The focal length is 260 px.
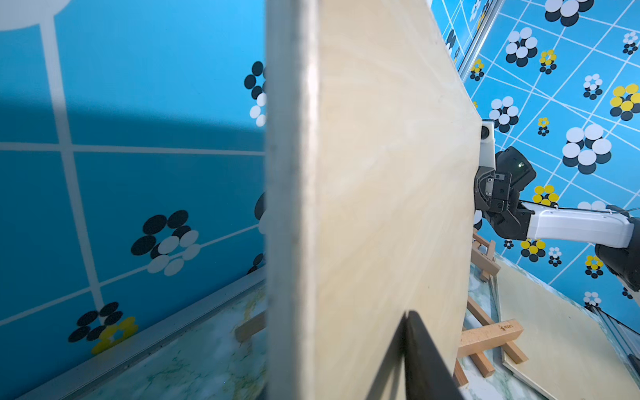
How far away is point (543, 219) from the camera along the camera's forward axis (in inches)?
16.66

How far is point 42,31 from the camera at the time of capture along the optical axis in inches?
6.30

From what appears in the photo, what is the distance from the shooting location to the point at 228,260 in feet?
1.269

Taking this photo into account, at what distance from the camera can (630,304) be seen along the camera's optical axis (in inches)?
25.38

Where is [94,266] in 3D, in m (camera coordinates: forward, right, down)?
(0.258, -0.191, 0.052)

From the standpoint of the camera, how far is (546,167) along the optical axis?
2.483 feet

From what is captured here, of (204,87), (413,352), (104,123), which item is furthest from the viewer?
(204,87)

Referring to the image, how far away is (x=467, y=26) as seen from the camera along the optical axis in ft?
2.174

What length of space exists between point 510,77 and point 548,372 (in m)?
0.777

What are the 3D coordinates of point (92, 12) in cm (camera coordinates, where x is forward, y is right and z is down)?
(16.8, -13.5, -10.6)

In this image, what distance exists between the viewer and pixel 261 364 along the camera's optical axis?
0.315 metres

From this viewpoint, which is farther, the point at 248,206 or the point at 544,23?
the point at 544,23

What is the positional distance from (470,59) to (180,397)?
105.7 centimetres

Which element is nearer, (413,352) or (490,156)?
(413,352)

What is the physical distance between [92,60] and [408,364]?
0.773 ft

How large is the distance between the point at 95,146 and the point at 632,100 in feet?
3.681

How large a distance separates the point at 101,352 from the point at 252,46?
0.320 m

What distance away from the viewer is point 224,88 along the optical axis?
25.7cm

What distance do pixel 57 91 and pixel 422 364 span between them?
0.238 meters

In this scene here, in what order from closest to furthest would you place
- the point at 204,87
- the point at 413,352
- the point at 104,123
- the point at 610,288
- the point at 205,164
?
1. the point at 413,352
2. the point at 104,123
3. the point at 204,87
4. the point at 205,164
5. the point at 610,288

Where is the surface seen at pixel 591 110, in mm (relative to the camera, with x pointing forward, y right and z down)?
(660, 803, -246)

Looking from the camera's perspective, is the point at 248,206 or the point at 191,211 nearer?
the point at 191,211

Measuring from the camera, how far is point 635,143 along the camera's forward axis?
2.025 ft
